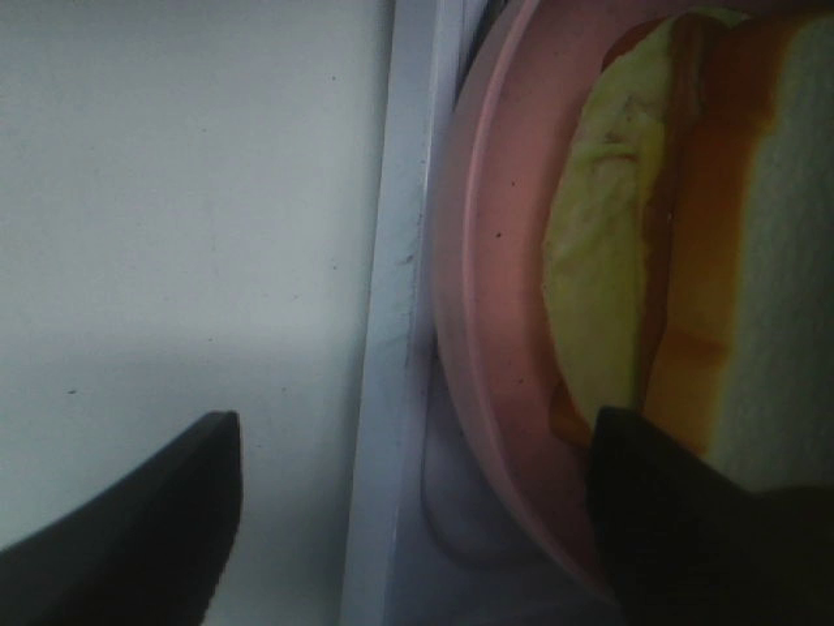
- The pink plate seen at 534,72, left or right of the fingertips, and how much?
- right 1.4 inches
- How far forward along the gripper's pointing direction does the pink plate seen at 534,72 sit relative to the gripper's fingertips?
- 3.6 inches
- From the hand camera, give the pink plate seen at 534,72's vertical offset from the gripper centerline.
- up 2.5 inches
